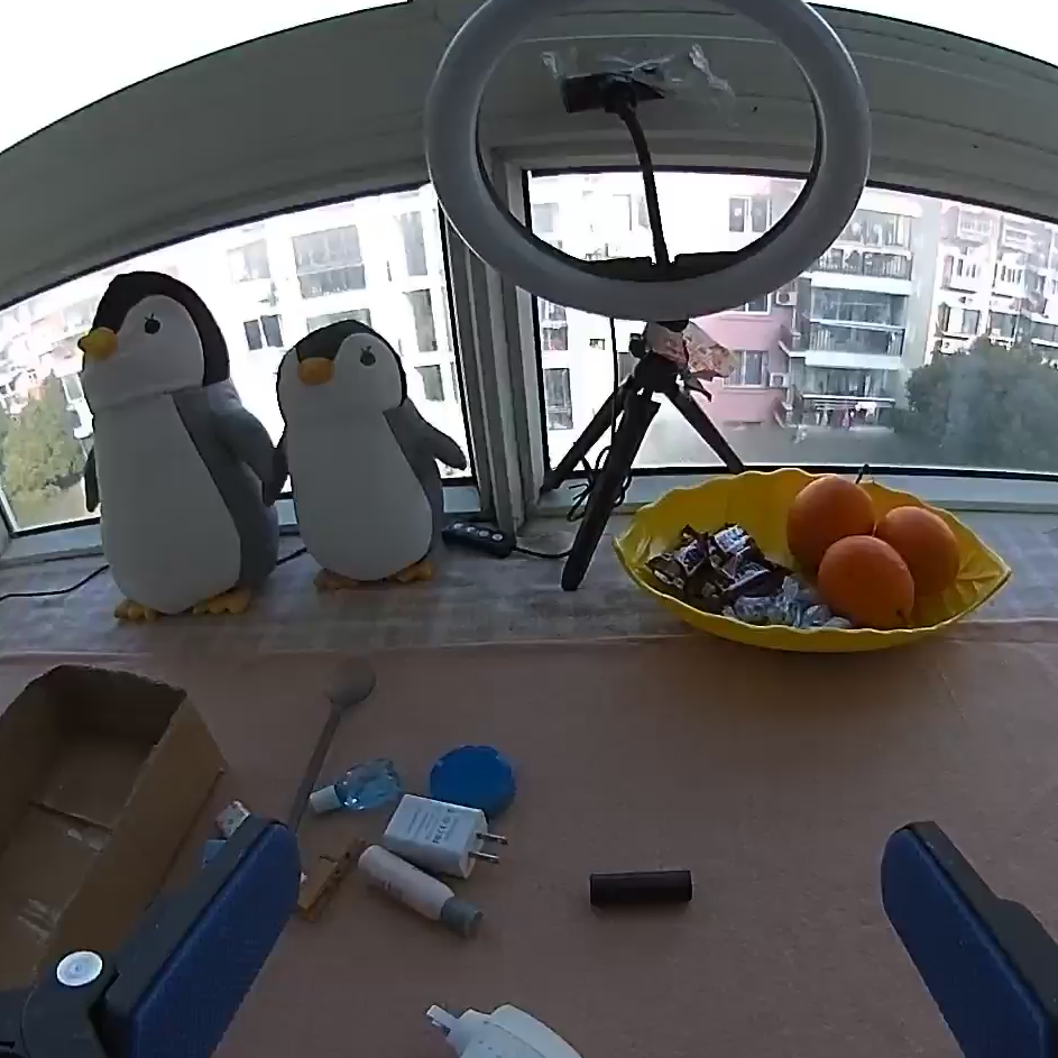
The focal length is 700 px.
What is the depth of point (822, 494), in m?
0.52
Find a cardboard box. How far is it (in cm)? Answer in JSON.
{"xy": [64, 822], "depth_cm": 36.2}
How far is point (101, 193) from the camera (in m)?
0.38
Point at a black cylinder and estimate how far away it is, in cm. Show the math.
Pixel: (613, 889)
Edges: (590, 890), (691, 885)
Span in the image = √((691 - 590)² + (890 - 885)²) = 101 px
True span ≈ 5.0 cm
Depth = focal length × true span / span in the image = 700 × 5.0 / 101 = 34.7 cm
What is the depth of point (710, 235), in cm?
49.8
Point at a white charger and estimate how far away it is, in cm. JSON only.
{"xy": [444, 837], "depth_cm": 34.5}
